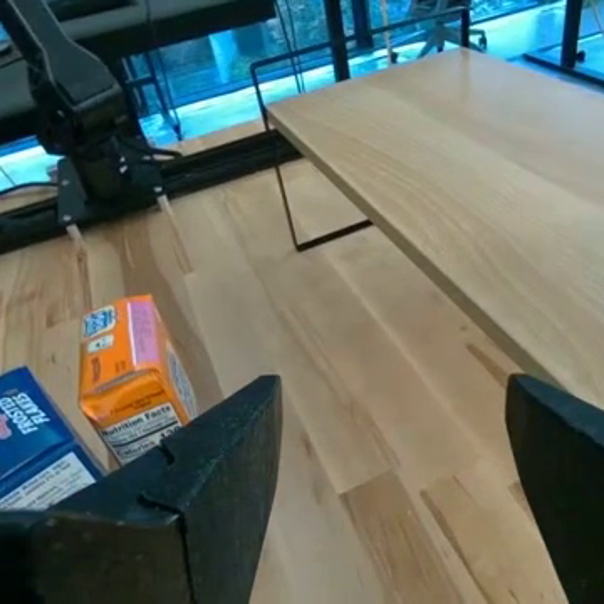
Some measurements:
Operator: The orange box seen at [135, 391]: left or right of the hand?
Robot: left
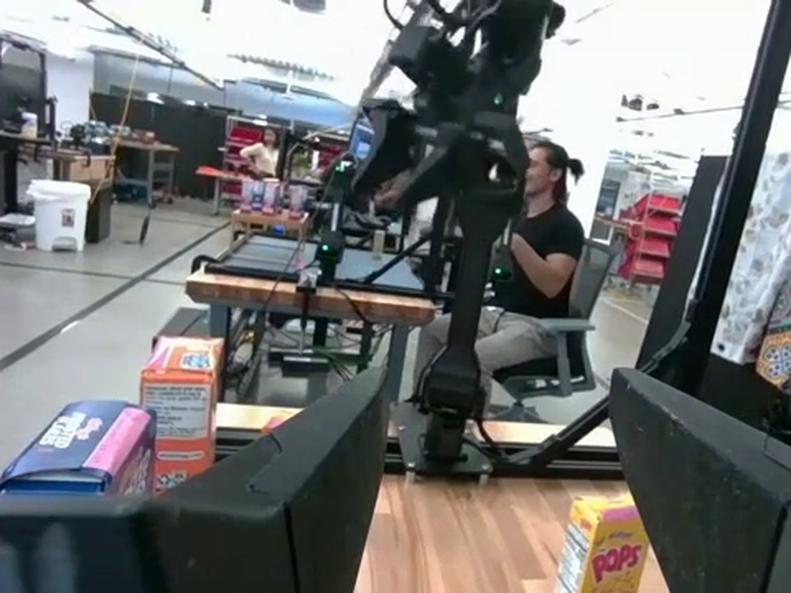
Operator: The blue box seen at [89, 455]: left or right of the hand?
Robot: left
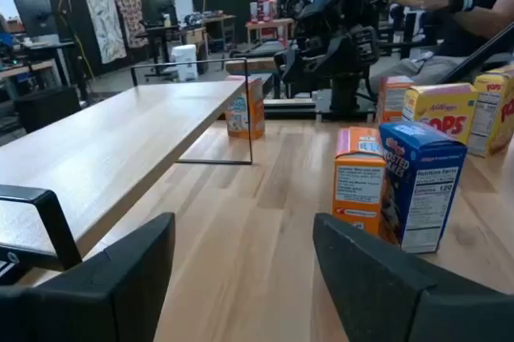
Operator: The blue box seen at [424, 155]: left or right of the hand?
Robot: right
